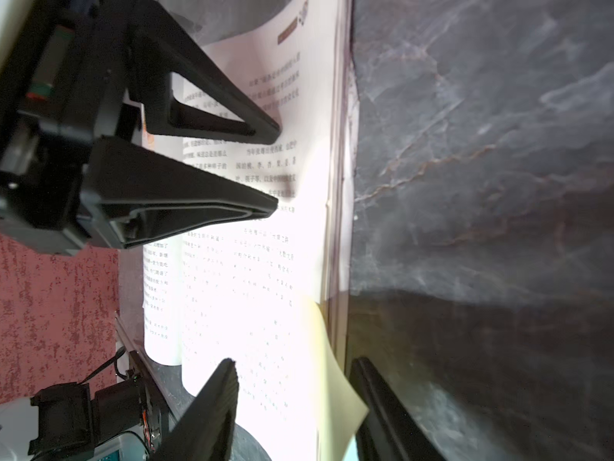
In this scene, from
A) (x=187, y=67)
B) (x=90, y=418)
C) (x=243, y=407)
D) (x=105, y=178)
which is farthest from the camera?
(x=90, y=418)

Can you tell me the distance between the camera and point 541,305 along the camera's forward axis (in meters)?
0.08

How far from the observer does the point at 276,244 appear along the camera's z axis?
15.7 cm

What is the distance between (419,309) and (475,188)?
0.05 metres

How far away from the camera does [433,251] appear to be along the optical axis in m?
0.10

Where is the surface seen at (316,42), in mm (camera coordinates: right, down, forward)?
(5, -90, 132)

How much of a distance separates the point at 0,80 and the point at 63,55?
2.1cm

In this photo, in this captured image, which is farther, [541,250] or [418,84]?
[418,84]

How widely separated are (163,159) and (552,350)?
14.3 cm

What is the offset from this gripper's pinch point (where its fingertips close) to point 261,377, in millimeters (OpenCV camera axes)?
(-26, 43, 78)

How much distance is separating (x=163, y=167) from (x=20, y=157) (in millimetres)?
41

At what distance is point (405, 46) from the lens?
0.343ft

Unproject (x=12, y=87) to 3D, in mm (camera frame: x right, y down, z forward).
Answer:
(-96, -43, 77)

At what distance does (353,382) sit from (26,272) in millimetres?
737

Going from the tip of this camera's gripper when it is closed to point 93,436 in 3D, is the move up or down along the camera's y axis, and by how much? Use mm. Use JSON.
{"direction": "down", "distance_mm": 196}

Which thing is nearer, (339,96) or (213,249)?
(339,96)

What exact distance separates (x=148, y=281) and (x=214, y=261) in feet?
0.37

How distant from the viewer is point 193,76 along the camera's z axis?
0.12m

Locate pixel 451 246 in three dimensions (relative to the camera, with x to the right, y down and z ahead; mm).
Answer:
(52, 5, 96)

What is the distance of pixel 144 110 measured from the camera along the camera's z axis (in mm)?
138

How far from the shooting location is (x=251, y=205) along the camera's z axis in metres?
0.13

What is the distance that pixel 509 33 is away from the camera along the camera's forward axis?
0.272 ft

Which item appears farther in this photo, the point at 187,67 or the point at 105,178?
the point at 187,67

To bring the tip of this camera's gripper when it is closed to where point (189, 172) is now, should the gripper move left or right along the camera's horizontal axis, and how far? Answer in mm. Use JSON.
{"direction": "left", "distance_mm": 45}

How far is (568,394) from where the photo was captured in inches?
3.06

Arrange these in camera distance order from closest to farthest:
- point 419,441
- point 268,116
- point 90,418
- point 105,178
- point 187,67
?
1. point 419,441
2. point 105,178
3. point 187,67
4. point 268,116
5. point 90,418

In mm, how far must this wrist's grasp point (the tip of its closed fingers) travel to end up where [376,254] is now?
58
